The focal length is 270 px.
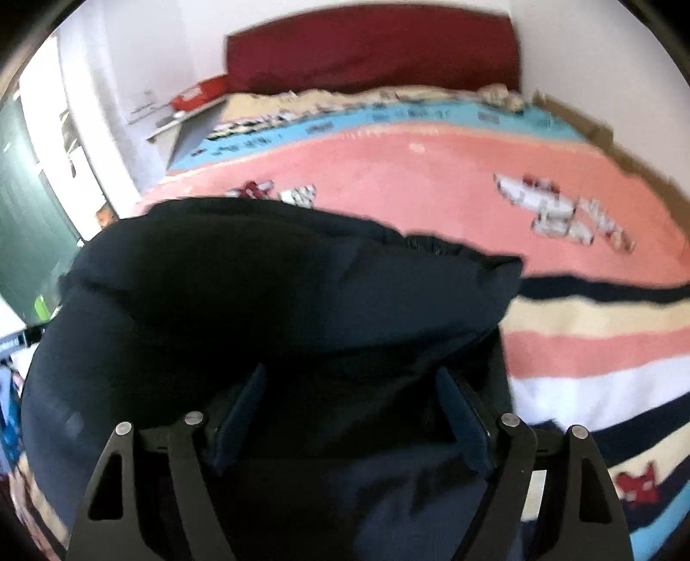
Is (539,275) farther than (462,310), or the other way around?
(539,275)

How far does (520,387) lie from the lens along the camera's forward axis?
0.168 meters

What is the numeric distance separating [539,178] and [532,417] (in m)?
0.459

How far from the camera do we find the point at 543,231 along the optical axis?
11.45 inches

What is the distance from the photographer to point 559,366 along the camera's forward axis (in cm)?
17.2

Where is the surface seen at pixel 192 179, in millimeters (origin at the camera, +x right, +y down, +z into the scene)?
(-431, -313, 581)

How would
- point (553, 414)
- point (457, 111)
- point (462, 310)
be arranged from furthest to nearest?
1. point (457, 111)
2. point (553, 414)
3. point (462, 310)

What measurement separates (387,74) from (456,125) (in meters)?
0.604

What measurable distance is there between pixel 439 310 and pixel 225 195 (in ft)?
1.645

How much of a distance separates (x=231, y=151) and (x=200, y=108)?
55.3 cm

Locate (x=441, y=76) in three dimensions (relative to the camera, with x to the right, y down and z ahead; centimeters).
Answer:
(40.4, -98.5, 84.9)

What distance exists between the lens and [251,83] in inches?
36.76

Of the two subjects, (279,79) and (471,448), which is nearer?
(471,448)

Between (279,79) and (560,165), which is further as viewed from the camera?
(279,79)

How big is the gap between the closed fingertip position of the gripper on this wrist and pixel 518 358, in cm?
14.8

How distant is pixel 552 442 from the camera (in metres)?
0.059

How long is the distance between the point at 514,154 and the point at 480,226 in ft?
1.135

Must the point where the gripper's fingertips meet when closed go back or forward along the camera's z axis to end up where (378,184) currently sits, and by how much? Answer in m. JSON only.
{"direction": "forward", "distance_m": 0.272}

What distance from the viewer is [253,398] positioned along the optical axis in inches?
3.66

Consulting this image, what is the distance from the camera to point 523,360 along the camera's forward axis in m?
0.183

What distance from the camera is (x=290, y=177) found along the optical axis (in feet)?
1.529

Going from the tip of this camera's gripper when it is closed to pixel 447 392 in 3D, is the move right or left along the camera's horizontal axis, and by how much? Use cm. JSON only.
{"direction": "right", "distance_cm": 3.7}

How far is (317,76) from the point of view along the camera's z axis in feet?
2.981

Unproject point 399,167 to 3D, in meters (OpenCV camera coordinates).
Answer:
(0.087, -0.229, 0.436)

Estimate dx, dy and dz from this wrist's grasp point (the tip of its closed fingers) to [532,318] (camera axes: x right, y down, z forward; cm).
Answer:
(16.8, -1.5, 7.9)

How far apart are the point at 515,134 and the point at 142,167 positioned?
1458mm

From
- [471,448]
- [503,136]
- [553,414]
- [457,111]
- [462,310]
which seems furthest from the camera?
[457,111]
